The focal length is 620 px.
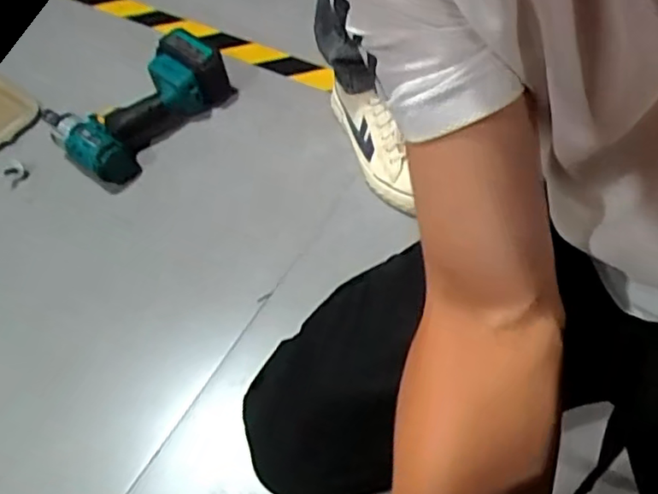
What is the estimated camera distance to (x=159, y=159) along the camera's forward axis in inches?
34.05

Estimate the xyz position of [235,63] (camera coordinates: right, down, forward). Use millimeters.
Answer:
(-145, -285, 964)

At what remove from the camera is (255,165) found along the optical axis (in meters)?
0.884

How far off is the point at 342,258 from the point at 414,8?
555 mm

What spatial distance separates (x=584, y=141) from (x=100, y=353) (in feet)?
2.518

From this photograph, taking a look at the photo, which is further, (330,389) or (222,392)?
(222,392)

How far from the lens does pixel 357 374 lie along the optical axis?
0.513m

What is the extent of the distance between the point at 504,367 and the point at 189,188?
2.211 feet

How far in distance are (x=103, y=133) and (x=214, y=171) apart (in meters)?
0.162

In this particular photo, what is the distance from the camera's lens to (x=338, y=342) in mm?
524

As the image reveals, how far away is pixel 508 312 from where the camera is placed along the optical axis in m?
0.299

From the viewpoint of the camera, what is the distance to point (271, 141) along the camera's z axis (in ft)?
2.957

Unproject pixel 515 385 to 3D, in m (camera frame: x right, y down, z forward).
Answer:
(0.090, 0.067, 0.300)

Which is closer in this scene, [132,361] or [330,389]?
[330,389]

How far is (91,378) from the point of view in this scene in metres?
0.900

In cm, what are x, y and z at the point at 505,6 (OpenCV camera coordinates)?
(6.5, -8.9, 22.9)

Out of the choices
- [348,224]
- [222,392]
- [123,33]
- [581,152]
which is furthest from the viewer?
[123,33]

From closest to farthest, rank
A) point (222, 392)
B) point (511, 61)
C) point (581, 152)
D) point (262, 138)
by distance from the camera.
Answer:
point (511, 61), point (581, 152), point (222, 392), point (262, 138)

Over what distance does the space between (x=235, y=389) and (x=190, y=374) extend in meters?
0.327

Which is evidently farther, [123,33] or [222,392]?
[123,33]

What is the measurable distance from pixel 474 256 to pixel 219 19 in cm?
86.9

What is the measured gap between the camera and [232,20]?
3.372ft

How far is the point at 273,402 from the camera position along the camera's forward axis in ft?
1.851
